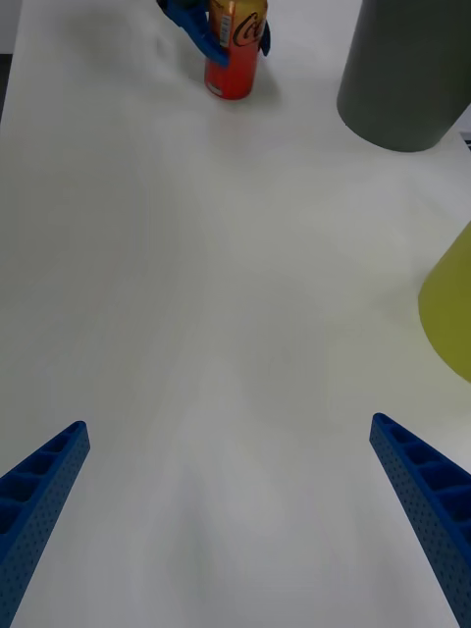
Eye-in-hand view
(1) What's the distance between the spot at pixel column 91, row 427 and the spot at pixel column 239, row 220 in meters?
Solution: 0.252 meters
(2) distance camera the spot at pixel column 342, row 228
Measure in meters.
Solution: 0.436 meters
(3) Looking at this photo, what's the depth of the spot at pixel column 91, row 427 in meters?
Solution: 0.291 meters
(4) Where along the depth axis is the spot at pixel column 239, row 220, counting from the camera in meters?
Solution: 0.415 meters
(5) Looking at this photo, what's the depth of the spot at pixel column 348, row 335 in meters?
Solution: 0.371 meters
